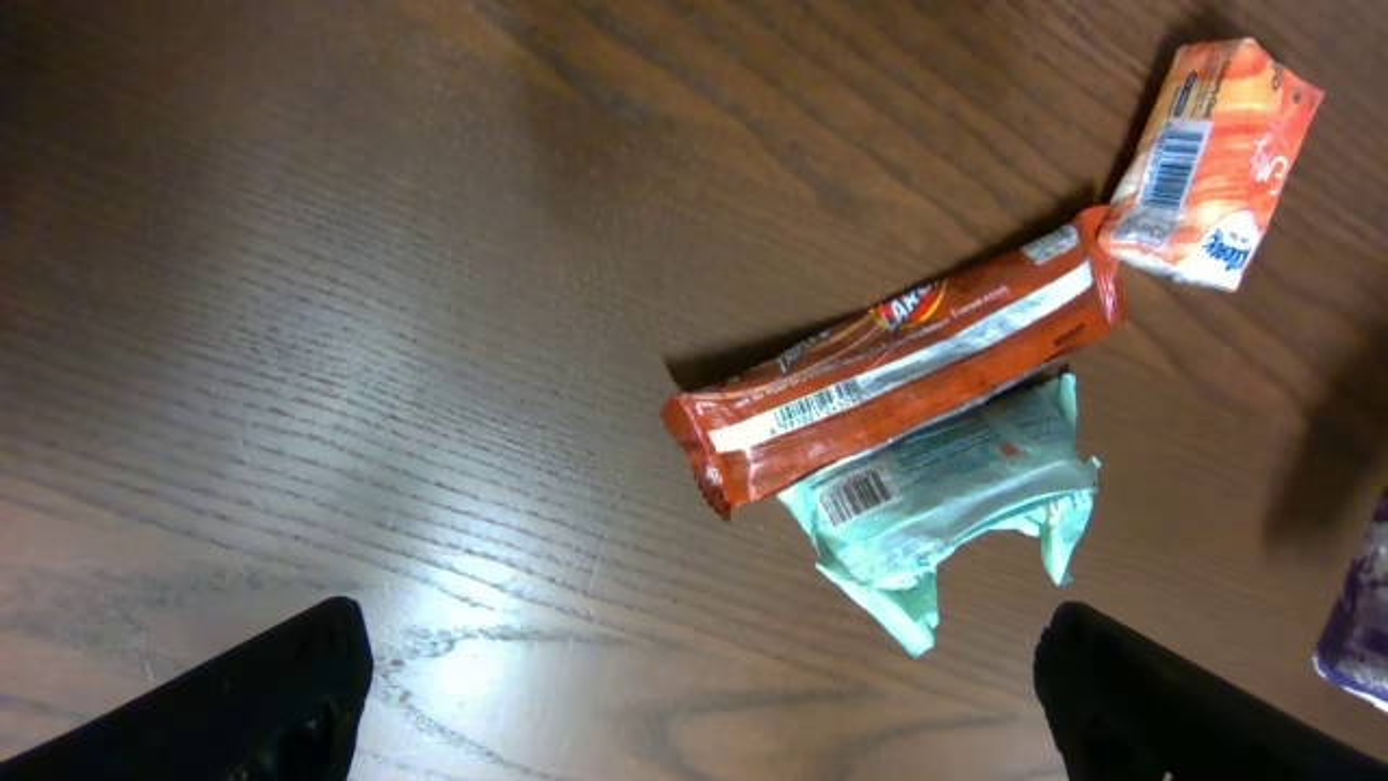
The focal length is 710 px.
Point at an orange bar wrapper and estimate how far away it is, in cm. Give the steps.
Position in the image: (1198, 194)
Edge pixels: (1144, 131), (1281, 191)
Span in the image = √((1281 − 1144)² + (191 − 131)²) = 150 px
Actual span ≈ 4.9 cm
Depth = focal length × actual span ÷ span in the image = 710 × 4.9 ÷ 150 = 23.2 cm
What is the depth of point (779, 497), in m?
0.265
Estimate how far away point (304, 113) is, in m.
0.199
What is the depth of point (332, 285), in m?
0.216
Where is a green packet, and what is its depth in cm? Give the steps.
Position in the image: (985, 474)
Edge pixels: (832, 581), (1081, 458)
Span in the image = √((1081 − 832)² + (581 − 458)²) = 278 px
Actual span ≈ 9.8 cm
Depth = focal length × actual span ÷ span in the image = 710 × 9.8 ÷ 278 = 25.0 cm
